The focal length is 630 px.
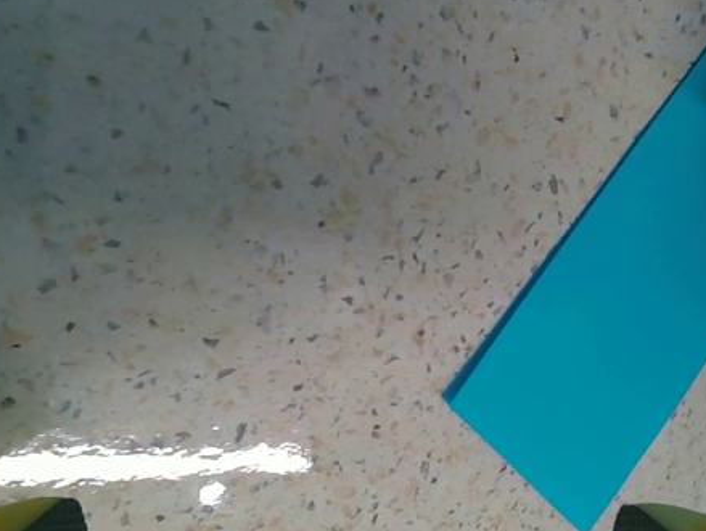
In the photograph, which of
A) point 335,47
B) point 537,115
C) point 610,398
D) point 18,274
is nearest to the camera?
point 18,274

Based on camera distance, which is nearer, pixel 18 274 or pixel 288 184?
pixel 18 274

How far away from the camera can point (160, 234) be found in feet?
0.360

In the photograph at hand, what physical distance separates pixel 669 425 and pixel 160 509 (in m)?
0.182

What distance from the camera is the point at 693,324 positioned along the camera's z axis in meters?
0.212

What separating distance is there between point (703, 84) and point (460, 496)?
0.135m

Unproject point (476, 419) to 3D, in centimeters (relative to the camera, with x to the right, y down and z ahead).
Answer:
(3.3, 4.1, 16.6)

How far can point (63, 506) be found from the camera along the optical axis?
3.29 inches

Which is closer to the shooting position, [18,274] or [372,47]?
[18,274]

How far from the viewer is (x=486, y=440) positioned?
17.0cm

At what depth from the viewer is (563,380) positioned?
18.1 cm

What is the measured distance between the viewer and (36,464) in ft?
0.351

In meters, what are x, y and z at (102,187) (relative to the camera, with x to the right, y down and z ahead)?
(-0.041, -0.013, 0.103)

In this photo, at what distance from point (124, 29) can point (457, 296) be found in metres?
0.092

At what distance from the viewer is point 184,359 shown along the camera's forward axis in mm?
118

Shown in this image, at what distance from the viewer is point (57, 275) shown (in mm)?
102

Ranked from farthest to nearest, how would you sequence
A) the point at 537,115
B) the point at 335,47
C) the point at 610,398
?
the point at 610,398
the point at 537,115
the point at 335,47

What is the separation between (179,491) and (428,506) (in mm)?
71

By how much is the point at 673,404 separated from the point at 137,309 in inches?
7.47

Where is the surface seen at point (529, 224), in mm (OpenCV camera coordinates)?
(44, -10, 158)

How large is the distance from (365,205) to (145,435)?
6.3cm

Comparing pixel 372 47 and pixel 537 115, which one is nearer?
pixel 372 47

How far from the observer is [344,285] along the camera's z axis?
133 millimetres
